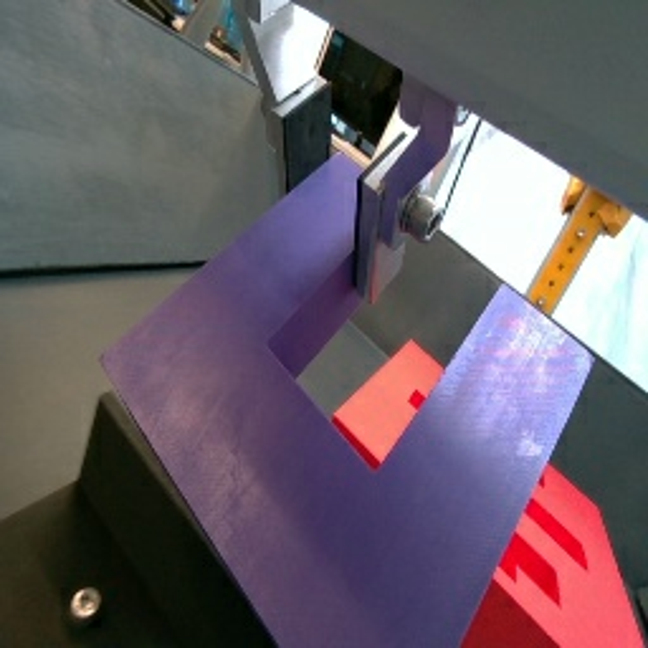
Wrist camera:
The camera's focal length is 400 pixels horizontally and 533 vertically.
Along the camera's viewing axis, the spot at pixel (193,320) is 7 in out.
As far as I can tell, the spot at pixel (469,596) is 5 in from the camera.
Comparing the spot at pixel (127,186) and the spot at pixel (236,454), the smaller distance from the camera belongs to the spot at pixel (236,454).
From the lens, the spot at pixel (46,135) is about 12 in away.
In this image, the depth of the spot at pixel (221,591) is roughly 6 in.
The distance between the lens and the spot at pixel (148,221) is 15 in.
A straight line from the spot at pixel (127,186) to the spot at pixel (236,454) would be 12 in long.
